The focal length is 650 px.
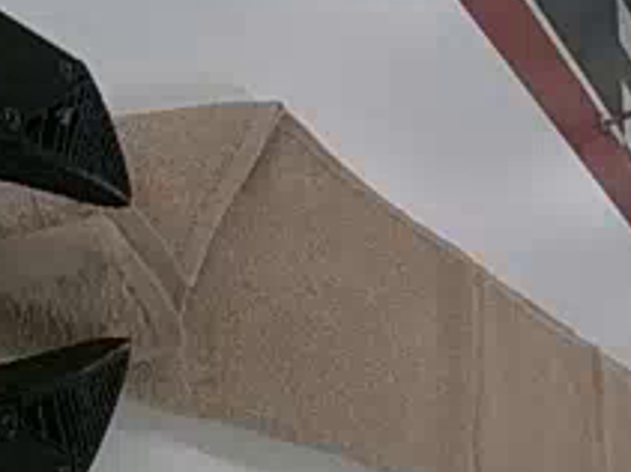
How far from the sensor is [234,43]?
35.3 cm

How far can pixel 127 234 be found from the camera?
259 mm

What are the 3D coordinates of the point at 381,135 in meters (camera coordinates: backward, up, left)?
(-0.428, 0.065, -0.044)

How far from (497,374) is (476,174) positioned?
0.533 feet

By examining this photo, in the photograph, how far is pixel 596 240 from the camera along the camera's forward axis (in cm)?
65.3

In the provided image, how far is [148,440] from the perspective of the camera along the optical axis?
25.4 centimetres

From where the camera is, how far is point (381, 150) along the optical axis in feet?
1.389

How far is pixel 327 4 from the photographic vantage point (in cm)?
42.5

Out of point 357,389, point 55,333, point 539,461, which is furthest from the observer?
point 539,461

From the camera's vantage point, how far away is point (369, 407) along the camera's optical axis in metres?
0.337

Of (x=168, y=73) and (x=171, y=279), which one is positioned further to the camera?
(x=168, y=73)

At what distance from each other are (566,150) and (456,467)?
0.402 meters

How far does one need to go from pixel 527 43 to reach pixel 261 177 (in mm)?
2939

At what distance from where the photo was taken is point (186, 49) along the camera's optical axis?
327mm

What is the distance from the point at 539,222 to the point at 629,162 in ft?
11.441

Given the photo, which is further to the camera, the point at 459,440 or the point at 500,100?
the point at 500,100

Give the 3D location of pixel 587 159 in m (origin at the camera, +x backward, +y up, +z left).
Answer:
(-3.142, 0.377, -1.346)

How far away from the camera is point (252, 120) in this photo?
0.312m

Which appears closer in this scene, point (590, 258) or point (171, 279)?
point (171, 279)

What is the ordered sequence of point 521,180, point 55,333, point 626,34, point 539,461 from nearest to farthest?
point 55,333
point 539,461
point 521,180
point 626,34

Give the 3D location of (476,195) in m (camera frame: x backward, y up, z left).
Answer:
(-0.500, 0.031, -0.126)

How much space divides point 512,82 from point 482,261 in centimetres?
22.2

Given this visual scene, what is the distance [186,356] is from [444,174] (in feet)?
0.876
